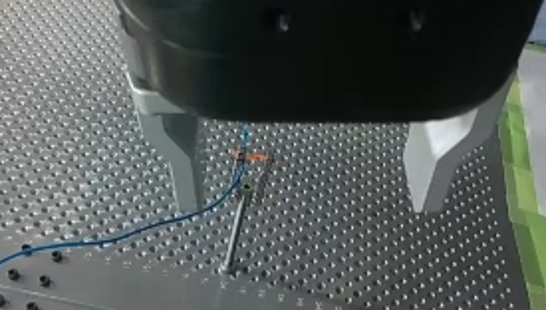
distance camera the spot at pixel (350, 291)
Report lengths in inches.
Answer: approximately 24.9 inches
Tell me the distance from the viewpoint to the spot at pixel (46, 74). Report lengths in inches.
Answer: approximately 31.0 inches
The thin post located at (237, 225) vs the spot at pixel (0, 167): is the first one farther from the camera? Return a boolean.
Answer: false
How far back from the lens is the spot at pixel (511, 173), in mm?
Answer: approximately 825 millimeters
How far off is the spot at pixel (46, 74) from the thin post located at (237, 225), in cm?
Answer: approximately 38.0 centimeters
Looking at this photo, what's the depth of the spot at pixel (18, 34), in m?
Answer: approximately 0.836 meters
